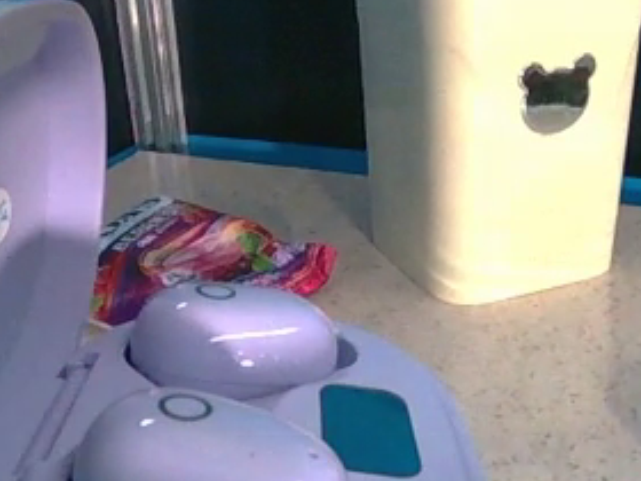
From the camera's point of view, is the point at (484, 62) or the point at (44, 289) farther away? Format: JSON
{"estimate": "point at (484, 62)"}
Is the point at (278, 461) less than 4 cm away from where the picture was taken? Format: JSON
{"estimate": false}
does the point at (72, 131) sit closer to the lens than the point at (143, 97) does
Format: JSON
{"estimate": true}
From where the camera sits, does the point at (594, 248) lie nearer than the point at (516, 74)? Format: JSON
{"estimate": false}
